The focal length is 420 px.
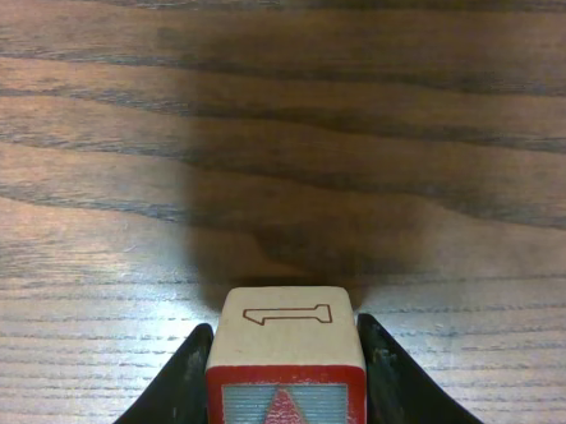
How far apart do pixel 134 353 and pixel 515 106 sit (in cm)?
11.3

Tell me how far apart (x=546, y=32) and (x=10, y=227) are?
5.32 inches

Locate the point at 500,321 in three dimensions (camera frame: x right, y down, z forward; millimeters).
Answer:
(55, 27, 105)

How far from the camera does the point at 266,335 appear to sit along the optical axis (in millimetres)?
85

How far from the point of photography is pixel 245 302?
9.7 centimetres

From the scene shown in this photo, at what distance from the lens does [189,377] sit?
0.235ft

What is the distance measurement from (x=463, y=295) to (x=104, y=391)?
100 millimetres

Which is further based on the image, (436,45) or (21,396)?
(21,396)

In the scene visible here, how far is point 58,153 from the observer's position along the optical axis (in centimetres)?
10.0

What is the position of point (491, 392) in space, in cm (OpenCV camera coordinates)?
(5.5, 4.7, 11.0)

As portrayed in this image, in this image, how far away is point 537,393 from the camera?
4.30 inches

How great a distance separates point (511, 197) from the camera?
0.320 feet

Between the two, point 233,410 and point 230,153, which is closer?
point 233,410

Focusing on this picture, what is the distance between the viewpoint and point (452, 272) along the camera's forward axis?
0.336 feet

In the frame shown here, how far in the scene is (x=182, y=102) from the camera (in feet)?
0.32

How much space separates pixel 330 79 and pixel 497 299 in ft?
0.22

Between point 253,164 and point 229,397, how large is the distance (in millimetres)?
51

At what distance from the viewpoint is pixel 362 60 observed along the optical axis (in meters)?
0.09

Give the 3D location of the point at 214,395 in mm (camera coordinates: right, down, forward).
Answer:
(-13, 34, 77)

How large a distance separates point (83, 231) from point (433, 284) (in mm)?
89

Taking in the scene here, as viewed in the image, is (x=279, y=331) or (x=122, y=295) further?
(x=122, y=295)
